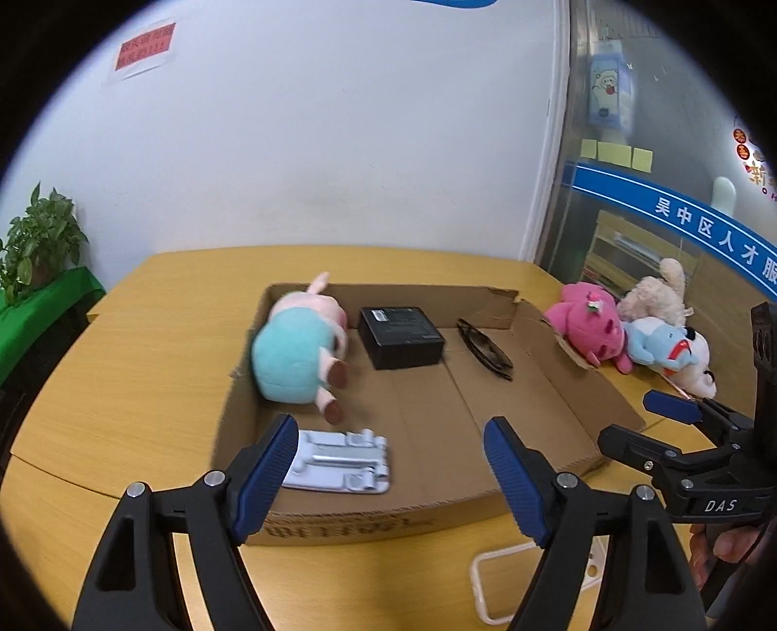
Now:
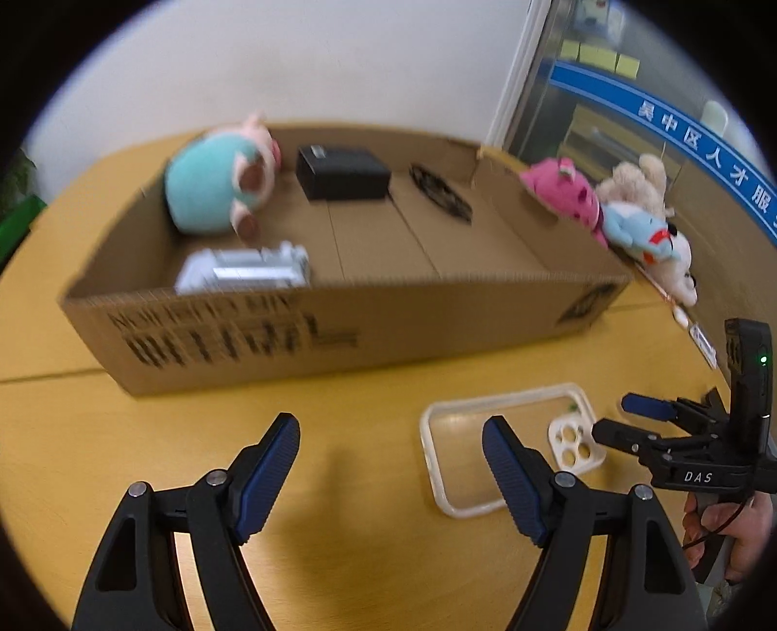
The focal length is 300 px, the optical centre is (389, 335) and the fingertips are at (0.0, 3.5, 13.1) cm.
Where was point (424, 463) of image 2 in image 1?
[471, 592]
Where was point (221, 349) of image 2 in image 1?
[338, 532]
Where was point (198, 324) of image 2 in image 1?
[328, 525]
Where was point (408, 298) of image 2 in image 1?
[471, 504]
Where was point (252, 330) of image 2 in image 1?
[365, 526]
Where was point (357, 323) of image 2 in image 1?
[434, 517]
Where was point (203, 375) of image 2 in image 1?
[315, 540]
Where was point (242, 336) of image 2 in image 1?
[357, 528]
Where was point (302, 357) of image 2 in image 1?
[392, 531]
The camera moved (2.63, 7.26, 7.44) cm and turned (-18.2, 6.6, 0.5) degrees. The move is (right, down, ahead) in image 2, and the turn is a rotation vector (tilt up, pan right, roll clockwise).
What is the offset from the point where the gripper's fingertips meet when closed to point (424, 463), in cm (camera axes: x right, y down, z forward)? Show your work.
Match in image 1: (471, 592)
Lens distortion: too large to triangulate
Depth ~ 16.5 cm
Right of the camera ~ 2.0 cm
Down from the camera ~ 7.6 cm
Offset = (right, down, depth) - fingertips = (2.0, 7.6, 16.5) - (0.0, 3.5, 13.1) = (2.0, 4.1, 3.4) cm
Would closing now pinch that exact spot? no
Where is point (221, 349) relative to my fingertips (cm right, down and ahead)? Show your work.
Match in image 1: (338, 532)
Lens distortion: too large to triangulate
Depth ~ 13.4 cm
Right of the camera ~ -8.5 cm
Down from the camera ~ 0.7 cm
Offset = (right, down, depth) - fingertips = (-8.5, 0.7, 13.4) - (0.0, 3.5, 13.1) = (-8.5, -2.8, 0.3) cm
Would closing now pinch that exact spot? no
